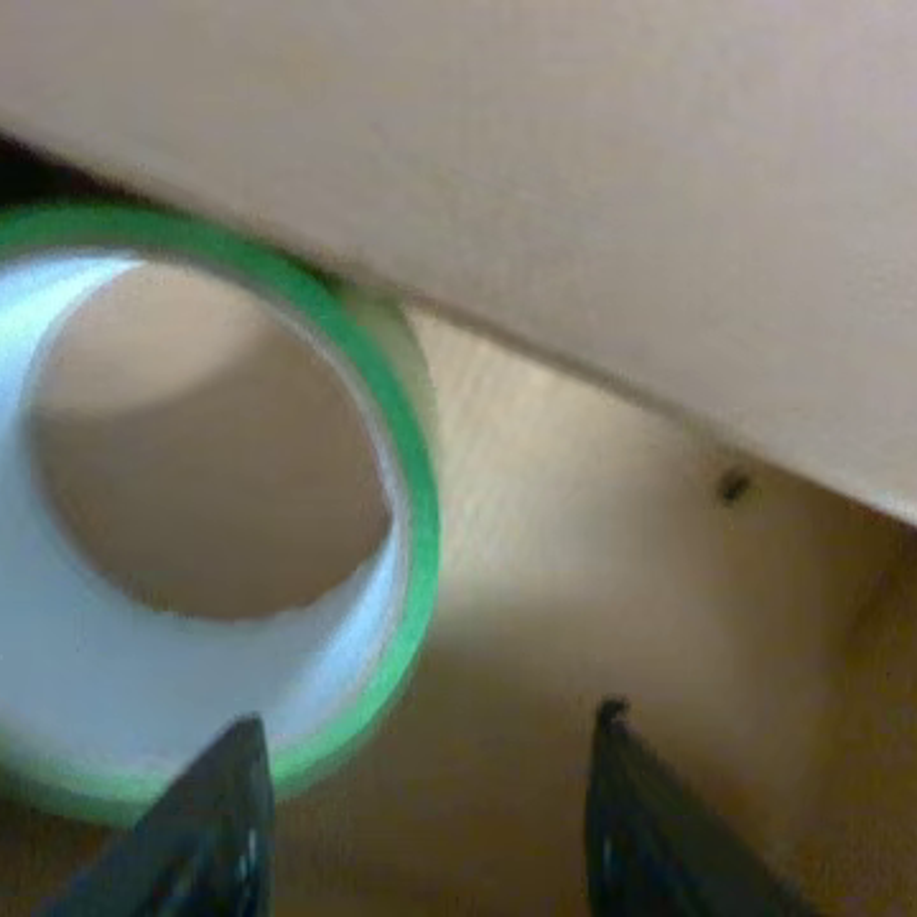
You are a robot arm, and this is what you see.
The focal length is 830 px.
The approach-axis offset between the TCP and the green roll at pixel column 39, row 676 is 1.9 in.
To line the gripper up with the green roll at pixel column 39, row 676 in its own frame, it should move 2.8 in left and 1.1 in down.
